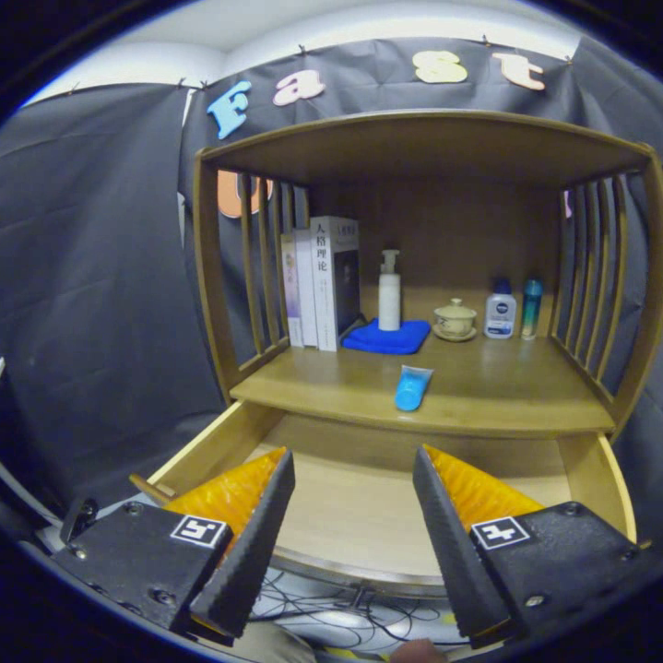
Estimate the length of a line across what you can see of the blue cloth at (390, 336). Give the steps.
True size ≈ 14.5 cm
Opposite edges: (348, 335), (425, 338)
Apparent size = √((425 − 348)² + (338 − 335)²) = 77 px
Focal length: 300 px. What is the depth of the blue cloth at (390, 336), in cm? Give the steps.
Depth = focal length × true size / apparent size = 300 × 14.5 / 77 = 56.5 cm
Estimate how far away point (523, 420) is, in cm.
29.9
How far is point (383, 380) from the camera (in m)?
0.42
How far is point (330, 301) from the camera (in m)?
0.51
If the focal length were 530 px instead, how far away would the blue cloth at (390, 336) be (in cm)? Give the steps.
Depth = focal length × true size / apparent size = 530 × 14.5 / 77 = 99.8 cm
